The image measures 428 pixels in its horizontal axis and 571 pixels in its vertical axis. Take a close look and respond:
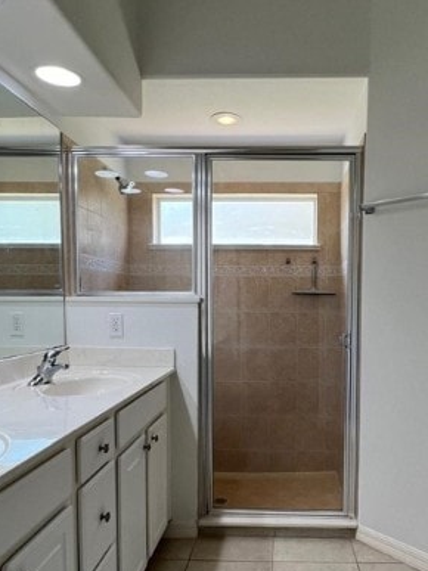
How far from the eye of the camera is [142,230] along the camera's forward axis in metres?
2.79

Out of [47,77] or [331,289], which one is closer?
[47,77]

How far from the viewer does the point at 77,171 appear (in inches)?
100

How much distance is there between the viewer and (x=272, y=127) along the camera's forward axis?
8.58ft

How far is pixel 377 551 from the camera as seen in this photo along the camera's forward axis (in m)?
1.97

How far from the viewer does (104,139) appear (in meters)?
2.81

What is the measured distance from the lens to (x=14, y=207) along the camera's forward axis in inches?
81.7

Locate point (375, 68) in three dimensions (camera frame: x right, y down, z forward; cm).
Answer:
(77, -100, 207)

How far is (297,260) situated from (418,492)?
1.55 m

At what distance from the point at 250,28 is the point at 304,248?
123 centimetres

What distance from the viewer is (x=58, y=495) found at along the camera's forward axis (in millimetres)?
1170

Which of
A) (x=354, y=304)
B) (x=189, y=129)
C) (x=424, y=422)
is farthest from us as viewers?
(x=189, y=129)

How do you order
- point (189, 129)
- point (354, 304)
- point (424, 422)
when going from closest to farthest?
point (424, 422), point (354, 304), point (189, 129)

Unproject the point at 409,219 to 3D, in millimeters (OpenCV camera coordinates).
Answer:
(914, -299, 1943)

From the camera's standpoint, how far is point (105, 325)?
7.87ft

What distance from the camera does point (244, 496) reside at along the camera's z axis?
8.55 feet

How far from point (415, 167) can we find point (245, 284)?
122 cm

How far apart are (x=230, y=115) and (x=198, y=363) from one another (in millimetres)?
1366

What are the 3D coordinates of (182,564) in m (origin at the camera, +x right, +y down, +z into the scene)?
(-0.14, 1.35, 2.01)

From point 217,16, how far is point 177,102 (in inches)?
17.0

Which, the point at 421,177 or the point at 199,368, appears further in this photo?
the point at 199,368

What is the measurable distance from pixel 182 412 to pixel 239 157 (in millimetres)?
1411

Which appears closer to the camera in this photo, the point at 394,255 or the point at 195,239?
the point at 394,255
